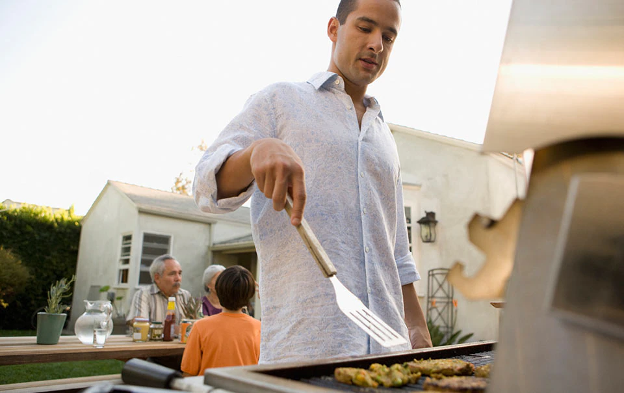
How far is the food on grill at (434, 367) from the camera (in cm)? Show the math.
Opposite edges: (406, 367), (473, 365)
Actual size: about 17.6 cm
Size in the image = sqrt((473 - 406)^2 + (367 - 365)^2) = 67 px
Focal length: about 450 px
Distance = focal length * actual size / size in the image = 450 * 17.6 / 67 = 118.2 cm
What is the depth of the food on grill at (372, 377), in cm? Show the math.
Opposite edges: (333, 375), (421, 375)
Actual size: about 19.1 cm
Size in the image = 421 - 333 = 88 px
Distance = focal length * actual size / size in the image = 450 * 19.1 / 88 = 97.7 cm
